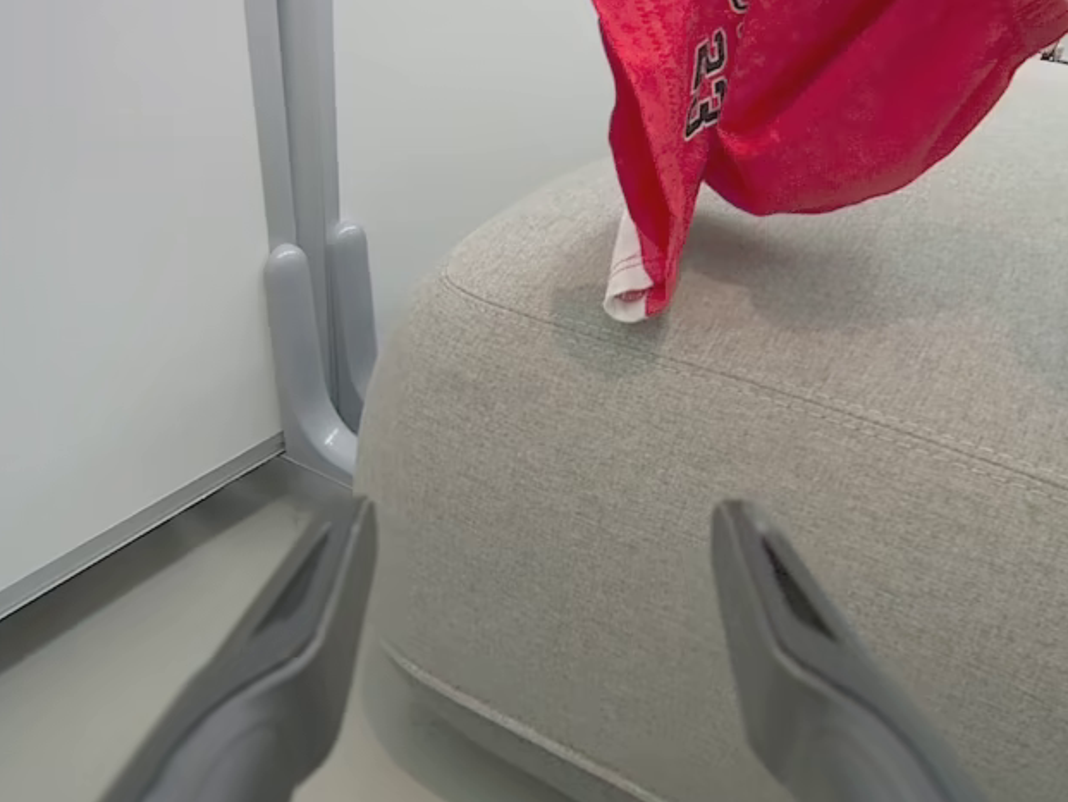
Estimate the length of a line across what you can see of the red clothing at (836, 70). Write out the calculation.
True size ≈ 15.3 cm
Endpoints: (615, 107), (1063, 33)
Apparent size = √((1063 − 615)² + (107 − 33)²) = 454 px
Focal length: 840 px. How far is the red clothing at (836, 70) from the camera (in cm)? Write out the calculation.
Depth = focal length × true size ÷ apparent size = 840 × 15.3 ÷ 454 = 28.3 cm
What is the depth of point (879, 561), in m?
0.30
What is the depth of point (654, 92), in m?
0.31
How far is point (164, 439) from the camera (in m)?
0.60
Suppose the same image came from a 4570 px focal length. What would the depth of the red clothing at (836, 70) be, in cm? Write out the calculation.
Depth = focal length × true size ÷ apparent size = 4570 × 15.3 ÷ 454 = 154.0 cm
